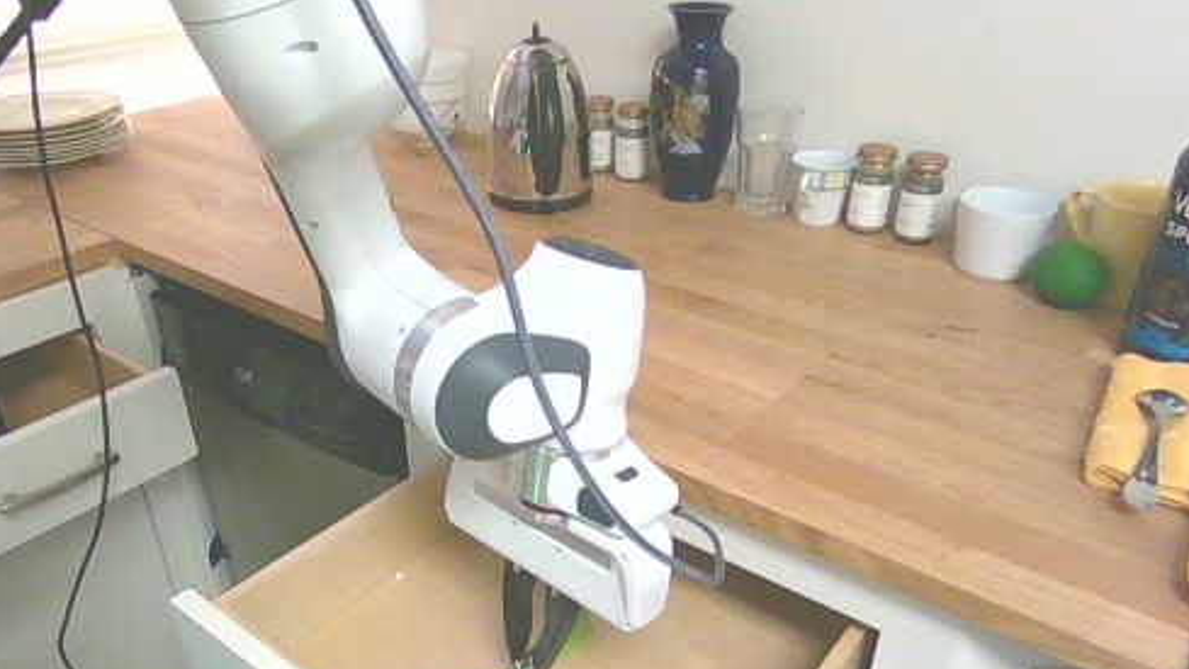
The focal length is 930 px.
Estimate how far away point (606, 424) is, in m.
0.635
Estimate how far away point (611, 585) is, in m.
0.656
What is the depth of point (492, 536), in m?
0.730
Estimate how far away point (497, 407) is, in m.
0.548
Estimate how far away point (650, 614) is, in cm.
65.5
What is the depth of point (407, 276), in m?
0.615
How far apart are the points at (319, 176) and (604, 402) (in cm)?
23.0
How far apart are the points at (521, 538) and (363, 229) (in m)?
0.261
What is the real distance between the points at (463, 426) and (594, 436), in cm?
11.7
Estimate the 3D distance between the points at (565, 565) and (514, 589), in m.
0.074
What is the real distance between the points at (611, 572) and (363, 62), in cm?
38.1
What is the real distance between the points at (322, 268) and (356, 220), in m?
0.040
